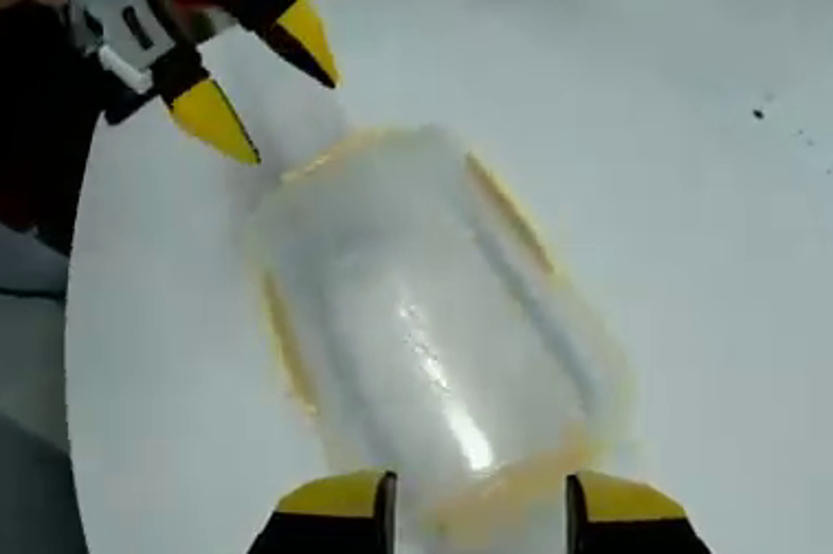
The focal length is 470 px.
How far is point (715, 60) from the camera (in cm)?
34.7
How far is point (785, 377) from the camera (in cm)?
20.5
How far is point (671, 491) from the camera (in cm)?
18.8
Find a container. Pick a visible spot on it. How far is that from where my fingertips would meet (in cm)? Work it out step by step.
Where the fingertips would meet: at (511, 461), depth ≈ 12.8 cm
Container: at (423, 330), depth ≈ 24.7 cm
Ahead = object depth - fingertip depth = 24.7 - 12.8 = 11.9 cm
Right of the fingertips ≈ -3.8 cm
Down from the fingertips ≈ -2.4 cm
Straight-line distance = sqrt(ahead^2 + right^2 + down^2) = sqrt(11.9^2 + (-3.8)^2 + (-2.4)^2) = 12.7 cm
